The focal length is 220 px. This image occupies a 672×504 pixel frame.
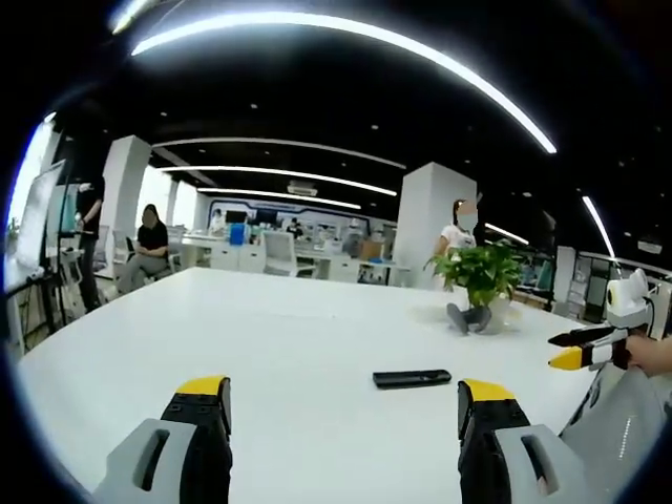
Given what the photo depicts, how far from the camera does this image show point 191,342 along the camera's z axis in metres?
0.342

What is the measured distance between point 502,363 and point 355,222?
16.571ft

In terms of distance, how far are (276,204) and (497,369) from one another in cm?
528.8

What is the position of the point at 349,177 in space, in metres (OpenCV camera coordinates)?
(0.039, -1.997, 4.515)

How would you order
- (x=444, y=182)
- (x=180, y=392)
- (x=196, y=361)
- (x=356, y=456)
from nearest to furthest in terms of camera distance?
(x=180, y=392)
(x=356, y=456)
(x=196, y=361)
(x=444, y=182)

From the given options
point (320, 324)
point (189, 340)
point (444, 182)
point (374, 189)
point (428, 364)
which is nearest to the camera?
point (189, 340)

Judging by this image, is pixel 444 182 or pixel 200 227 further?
pixel 200 227

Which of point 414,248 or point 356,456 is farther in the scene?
point 414,248

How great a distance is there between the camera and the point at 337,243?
11.111ft

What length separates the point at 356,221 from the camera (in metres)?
5.246

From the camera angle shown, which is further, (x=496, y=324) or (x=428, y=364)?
(x=496, y=324)

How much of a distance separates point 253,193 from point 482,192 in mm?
4970

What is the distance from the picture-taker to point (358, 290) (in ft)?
3.551

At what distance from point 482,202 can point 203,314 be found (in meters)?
4.378

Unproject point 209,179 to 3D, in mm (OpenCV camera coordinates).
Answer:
(-3354, -2227, 4321)

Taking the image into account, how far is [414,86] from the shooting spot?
1.439 meters

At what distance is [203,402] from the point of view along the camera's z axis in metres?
0.068

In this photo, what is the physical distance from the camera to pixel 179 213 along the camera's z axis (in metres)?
4.143

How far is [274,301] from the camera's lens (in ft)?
2.308

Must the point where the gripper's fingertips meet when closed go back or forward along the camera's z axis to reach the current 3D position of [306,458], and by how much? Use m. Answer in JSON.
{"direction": "forward", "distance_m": 0.047}

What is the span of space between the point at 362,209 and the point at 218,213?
3486 mm

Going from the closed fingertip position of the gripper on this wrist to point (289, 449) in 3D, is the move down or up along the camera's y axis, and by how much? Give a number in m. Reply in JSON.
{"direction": "down", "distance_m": 0.146}

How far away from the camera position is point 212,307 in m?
0.548

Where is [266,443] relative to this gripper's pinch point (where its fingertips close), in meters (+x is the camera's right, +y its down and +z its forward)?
(-0.088, 0.143, 0.056)

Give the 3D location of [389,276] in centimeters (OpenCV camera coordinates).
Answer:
(65.4, 9.7, 345.3)

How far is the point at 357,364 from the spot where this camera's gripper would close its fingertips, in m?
0.302

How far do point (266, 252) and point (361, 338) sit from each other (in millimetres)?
1878
